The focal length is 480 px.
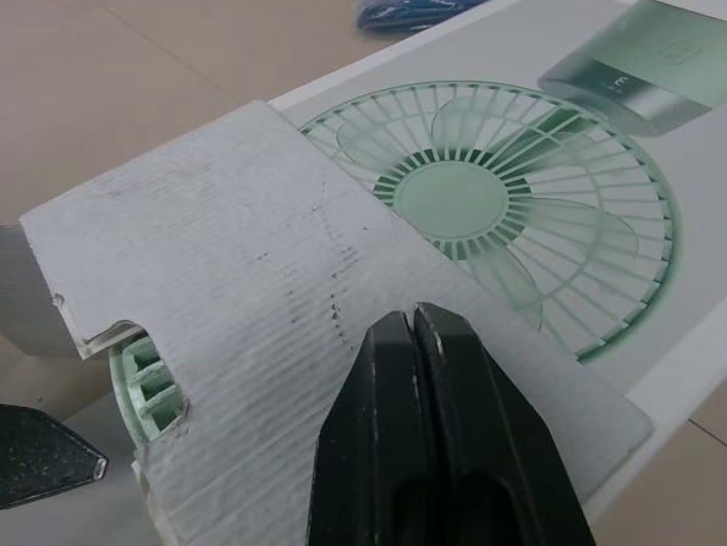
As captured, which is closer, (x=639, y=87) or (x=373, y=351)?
(x=373, y=351)

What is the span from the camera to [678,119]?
0.142m

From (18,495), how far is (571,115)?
0.183m

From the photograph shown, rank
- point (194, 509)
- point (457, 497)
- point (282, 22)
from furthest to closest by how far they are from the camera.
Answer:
1. point (282, 22)
2. point (194, 509)
3. point (457, 497)

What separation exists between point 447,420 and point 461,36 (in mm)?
164

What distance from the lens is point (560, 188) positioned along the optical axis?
0.428 feet

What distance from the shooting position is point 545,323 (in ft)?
0.351

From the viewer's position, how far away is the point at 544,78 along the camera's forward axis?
161 millimetres

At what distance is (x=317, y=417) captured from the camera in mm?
97

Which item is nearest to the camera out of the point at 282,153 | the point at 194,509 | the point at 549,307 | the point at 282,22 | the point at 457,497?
the point at 457,497

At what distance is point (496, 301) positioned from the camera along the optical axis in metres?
0.109

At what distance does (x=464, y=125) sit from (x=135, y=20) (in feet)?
1.300

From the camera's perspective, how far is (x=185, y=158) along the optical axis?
14.5 centimetres

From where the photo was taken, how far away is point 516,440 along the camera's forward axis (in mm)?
64

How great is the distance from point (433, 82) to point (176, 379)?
4.98 inches

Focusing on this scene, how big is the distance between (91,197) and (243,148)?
0.045m

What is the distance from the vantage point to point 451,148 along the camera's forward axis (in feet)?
0.475

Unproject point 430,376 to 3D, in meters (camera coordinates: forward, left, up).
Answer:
(0.075, -0.010, -0.016)

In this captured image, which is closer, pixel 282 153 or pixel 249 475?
pixel 249 475

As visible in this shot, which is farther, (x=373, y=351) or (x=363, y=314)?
(x=363, y=314)

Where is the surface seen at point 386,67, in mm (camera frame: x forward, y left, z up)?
(174, -8, 74)

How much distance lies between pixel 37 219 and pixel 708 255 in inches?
6.91

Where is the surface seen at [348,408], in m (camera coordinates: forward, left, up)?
(0.072, 0.002, -0.021)
